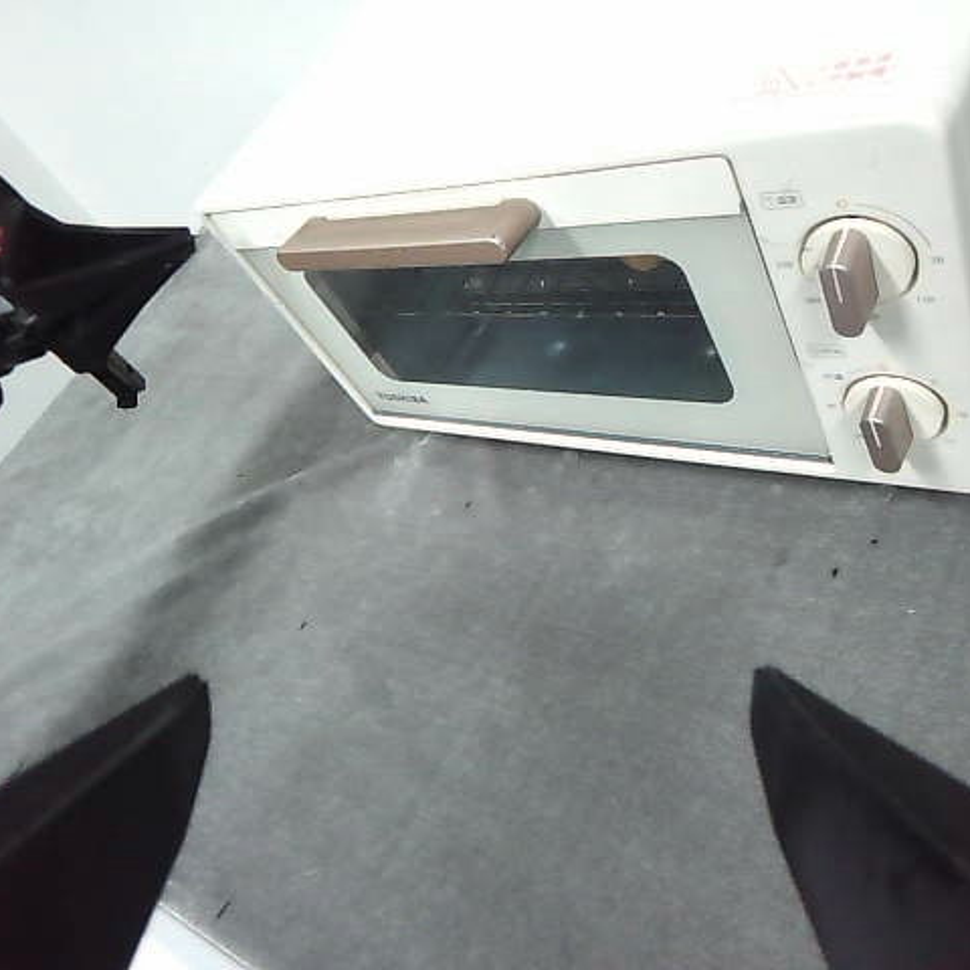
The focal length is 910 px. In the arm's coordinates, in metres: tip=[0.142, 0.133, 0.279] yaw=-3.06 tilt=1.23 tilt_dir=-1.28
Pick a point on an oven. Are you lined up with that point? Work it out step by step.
Oven: at (623, 91)
Where the gripper would land if lowered straight down: below the image
Offset right in the image ≈ 0.034 m
Offset up in the image ≈ 0.271 m
Image right, in the arm's axes = (cos(yaw), sin(yaw)) = (cos(-3.06), sin(-3.06)) = (-0.997, -0.082)
Image up, in the arm's axes = (-sin(yaw), cos(yaw)) = (0.082, -0.997)
Move = offset right · image right + offset up · image up = 0.034 · (-0.997, -0.082) + 0.271 · (0.082, -0.997) = (-0.012, -0.273) m
New position = tip + move = (0.142, 0.133) + (-0.012, -0.273) = (0.130, -0.140) m
Length of the move = √((-0.012)² + (-0.273)²) = 0.273 m
Lined up (within 0.02 m)? 0.273 ≥ 0.02, so no
